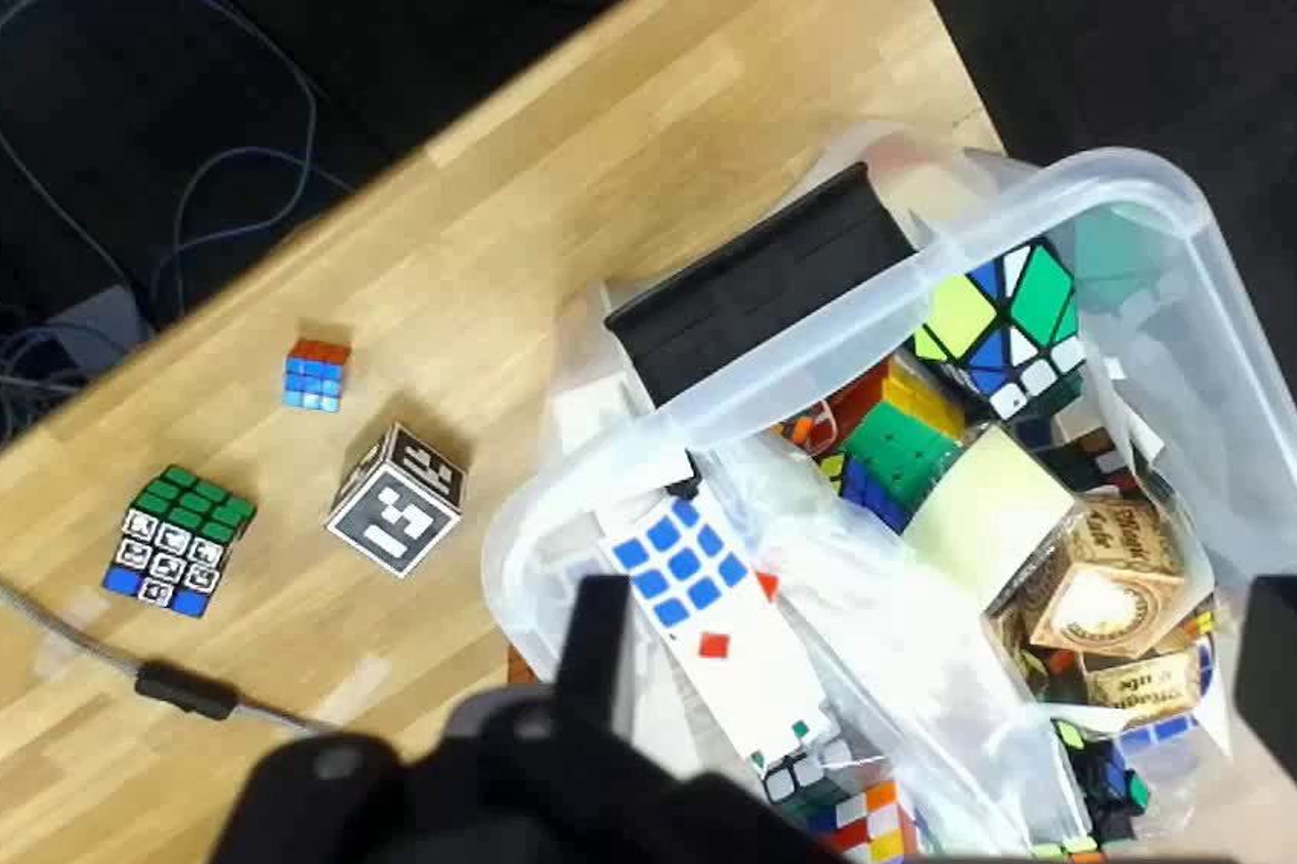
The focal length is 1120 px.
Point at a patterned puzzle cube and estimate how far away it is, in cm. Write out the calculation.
Pixel: (188, 518)
Edge pixels: (145, 601), (206, 480)
Size in pixels = √((206 − 145)² + (601 − 480)²) = 136 px
Real size ≈ 7.5 cm
Distance from the camera = focal length × real size ÷ size in pixels = 1120 × 7.5 ÷ 136 = 61.8 cm
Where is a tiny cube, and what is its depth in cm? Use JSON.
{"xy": [316, 363], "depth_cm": 61.2}
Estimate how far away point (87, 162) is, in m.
1.222
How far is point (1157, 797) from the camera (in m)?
0.650
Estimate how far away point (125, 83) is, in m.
1.199
